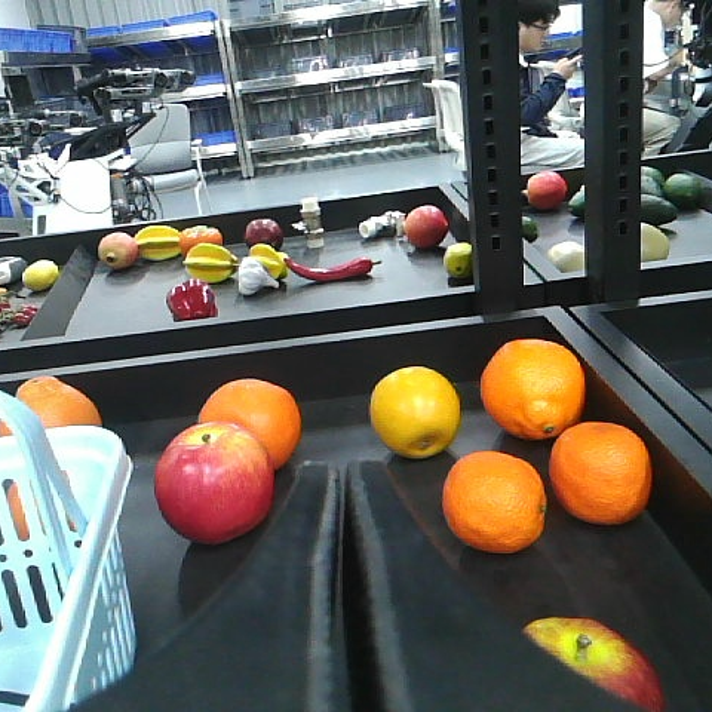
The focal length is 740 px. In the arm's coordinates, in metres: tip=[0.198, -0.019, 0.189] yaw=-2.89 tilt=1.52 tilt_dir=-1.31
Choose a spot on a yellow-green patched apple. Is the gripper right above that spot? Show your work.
Yellow-green patched apple: pixel (592, 659)
Where the gripper would land: below the image
Offset right in the image: about 0.112 m
Offset up in the image: about 0.170 m
Image right, in the arm's axes = (cos(yaw), sin(yaw)) = (cos(-2.89), sin(-2.89)) = (-0.969, -0.249)
Image up, in the arm's axes = (-sin(yaw), cos(yaw)) = (0.249, -0.969)
Move = offset right * image right + offset up * image up = 0.112 * (-0.969, -0.249) + 0.170 * (0.249, -0.969) = (-0.066, -0.193) m
Goal = tip + move = (0.198, -0.019) + (-0.066, -0.193) = (0.132, -0.212) m
Distance to move = sqrt((-0.066)^2 + (-0.193)^2) = 0.204 m
Lined up (within 0.02 m)? 0.204 >= 0.02, so no
